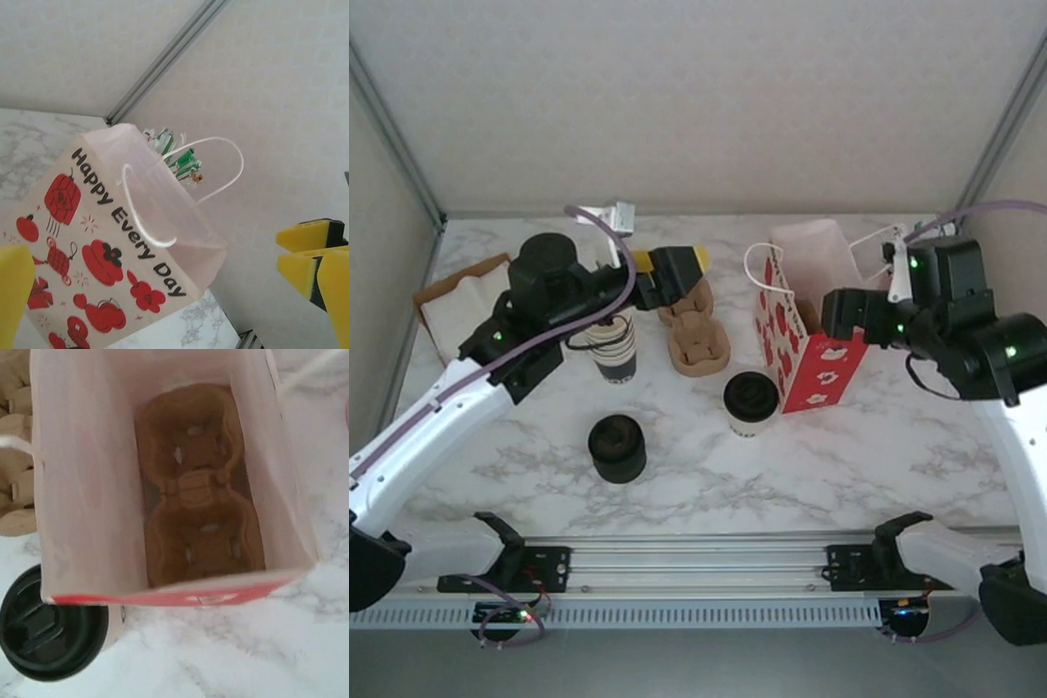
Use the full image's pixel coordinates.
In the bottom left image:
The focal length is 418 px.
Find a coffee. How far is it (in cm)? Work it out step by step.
Pixel: (49, 625)
Edge pixels: (2, 602), (94, 658)
Size in the image = √((94 − 2)² + (658 − 602)²) = 108 px
Physical size ≈ 8.4 cm
Depth = focal length × physical size ÷ size in the image = 418 × 8.4 ÷ 108 = 32.5 cm
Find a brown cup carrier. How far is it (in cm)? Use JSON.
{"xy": [197, 493], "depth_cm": 39.6}
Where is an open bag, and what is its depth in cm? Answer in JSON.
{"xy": [165, 350], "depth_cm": 36.6}
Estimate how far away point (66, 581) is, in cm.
19.4
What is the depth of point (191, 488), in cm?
39.8
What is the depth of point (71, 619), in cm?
30.6
